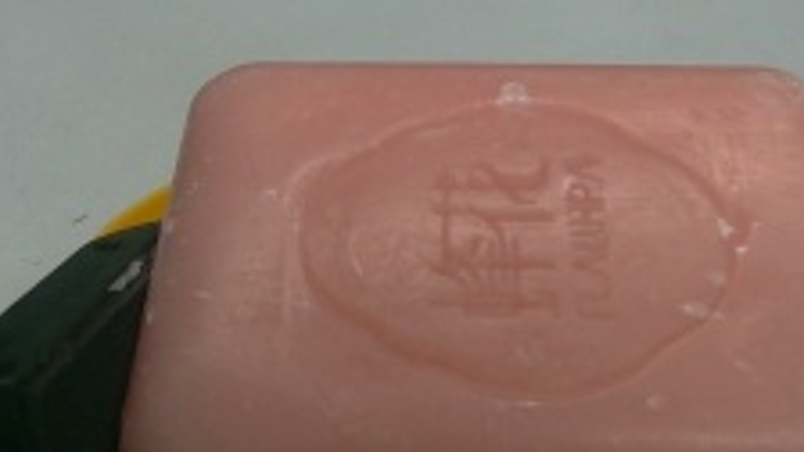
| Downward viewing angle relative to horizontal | 57 degrees |
